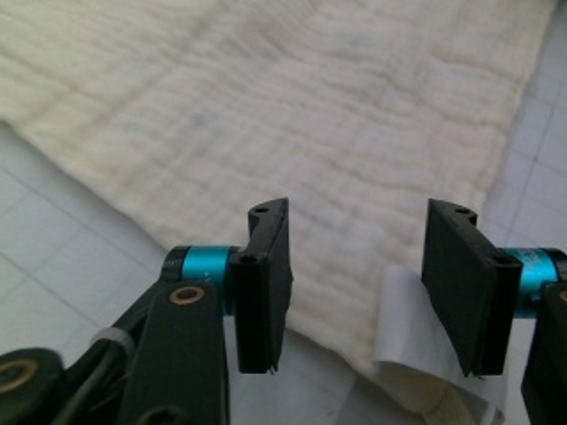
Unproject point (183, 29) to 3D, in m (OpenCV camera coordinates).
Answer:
(-0.044, -0.081, 0.173)

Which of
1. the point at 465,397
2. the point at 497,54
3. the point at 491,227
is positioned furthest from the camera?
the point at 497,54

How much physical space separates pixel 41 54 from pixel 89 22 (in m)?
0.026

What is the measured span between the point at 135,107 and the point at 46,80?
1.44 inches

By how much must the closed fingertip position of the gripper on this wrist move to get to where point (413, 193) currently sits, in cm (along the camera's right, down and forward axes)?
(2.4, -1.3, 2.0)

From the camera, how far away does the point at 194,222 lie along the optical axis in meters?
0.123

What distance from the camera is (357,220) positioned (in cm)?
12.5

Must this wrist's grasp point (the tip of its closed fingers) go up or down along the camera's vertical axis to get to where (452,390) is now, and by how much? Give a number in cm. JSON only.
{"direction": "down", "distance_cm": 4.0}

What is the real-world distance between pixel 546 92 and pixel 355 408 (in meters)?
0.162

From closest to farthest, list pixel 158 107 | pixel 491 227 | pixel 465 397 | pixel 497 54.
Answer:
pixel 465 397
pixel 491 227
pixel 158 107
pixel 497 54

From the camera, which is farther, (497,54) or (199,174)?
(497,54)

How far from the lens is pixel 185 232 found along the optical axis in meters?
0.121

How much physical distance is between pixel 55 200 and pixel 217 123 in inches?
2.30

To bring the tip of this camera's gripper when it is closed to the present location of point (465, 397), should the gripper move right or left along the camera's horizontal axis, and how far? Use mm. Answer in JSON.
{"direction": "right", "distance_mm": 25}

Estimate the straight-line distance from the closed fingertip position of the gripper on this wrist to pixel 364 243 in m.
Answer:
0.011

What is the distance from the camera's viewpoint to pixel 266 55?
169 mm

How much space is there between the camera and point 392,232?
122 mm

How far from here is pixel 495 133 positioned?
0.148 m

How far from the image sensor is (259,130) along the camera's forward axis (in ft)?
0.477

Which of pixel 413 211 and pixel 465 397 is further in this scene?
pixel 413 211

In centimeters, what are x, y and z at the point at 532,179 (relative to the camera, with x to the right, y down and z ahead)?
(9.4, -1.2, 13.6)

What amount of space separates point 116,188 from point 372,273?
8.6cm

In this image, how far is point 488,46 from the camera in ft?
0.588

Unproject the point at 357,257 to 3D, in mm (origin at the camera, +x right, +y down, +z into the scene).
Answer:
(23, 14, 117)

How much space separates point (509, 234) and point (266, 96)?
0.104 metres

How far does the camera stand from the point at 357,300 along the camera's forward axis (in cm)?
11.0
